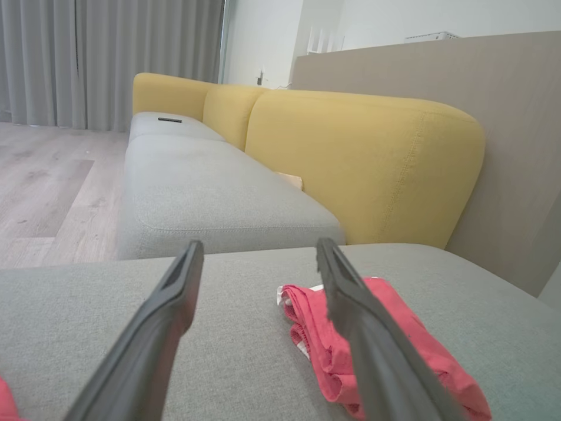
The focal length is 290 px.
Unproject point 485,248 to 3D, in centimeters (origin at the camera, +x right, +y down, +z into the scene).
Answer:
(57.3, 10.6, 83.2)

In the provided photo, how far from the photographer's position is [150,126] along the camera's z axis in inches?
64.02

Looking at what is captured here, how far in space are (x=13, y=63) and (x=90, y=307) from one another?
362.3 centimetres

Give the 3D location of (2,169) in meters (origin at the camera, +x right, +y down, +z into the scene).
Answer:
(-1.615, -0.242, 1.516)

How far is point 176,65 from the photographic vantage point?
3.219 metres

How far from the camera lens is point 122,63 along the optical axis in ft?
9.780

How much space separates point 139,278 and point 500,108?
96.6 centimetres

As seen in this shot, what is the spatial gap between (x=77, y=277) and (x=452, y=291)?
539mm

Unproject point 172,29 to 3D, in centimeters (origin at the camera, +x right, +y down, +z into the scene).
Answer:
(-116.7, -197.0, 307.2)

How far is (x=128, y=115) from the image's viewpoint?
10.406 feet

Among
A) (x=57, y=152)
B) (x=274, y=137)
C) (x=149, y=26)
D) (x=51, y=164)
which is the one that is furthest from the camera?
(x=149, y=26)

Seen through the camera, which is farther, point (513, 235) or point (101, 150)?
point (101, 150)

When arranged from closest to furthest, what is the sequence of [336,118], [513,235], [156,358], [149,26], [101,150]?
[156,358] < [513,235] < [336,118] < [101,150] < [149,26]

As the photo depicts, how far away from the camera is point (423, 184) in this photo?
74.2 centimetres

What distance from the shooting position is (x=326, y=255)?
0.311 ft

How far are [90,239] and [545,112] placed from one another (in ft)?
4.788

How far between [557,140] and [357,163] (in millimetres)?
455

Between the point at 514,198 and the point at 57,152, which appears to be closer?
the point at 514,198

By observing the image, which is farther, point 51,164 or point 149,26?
point 149,26

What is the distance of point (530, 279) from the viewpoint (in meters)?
0.830

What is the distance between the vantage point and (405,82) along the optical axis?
1091 mm

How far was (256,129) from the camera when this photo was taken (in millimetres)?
1515

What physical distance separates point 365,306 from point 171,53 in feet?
12.345
